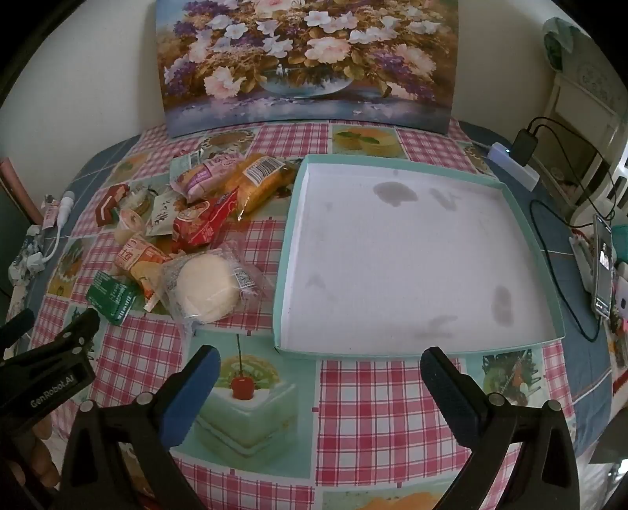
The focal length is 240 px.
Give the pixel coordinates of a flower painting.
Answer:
(306, 63)

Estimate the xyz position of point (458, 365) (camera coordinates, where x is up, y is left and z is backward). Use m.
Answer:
(-0.077, -0.122, -0.175)

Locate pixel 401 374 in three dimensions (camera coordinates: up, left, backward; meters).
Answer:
(-0.079, -0.067, -0.174)

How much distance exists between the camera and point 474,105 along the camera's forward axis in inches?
14.89

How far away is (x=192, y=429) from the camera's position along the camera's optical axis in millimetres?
148

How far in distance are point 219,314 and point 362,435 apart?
0.482 feet

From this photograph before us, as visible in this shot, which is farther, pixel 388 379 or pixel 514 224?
pixel 514 224

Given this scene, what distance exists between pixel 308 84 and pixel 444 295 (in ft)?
1.332

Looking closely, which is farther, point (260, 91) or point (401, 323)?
point (260, 91)

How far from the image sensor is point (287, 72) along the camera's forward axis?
31.4 centimetres

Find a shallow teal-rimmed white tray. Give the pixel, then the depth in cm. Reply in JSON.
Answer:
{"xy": [522, 220], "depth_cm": 22.6}

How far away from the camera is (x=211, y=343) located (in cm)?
19.0

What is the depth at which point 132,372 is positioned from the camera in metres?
0.170

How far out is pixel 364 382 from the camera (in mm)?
172

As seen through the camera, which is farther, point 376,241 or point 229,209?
point 376,241

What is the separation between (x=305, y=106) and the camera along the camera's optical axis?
1.192 feet

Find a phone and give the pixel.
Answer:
(603, 267)

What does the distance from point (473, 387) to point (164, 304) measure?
0.735 ft

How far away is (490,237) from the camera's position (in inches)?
9.34

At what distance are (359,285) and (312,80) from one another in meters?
0.377
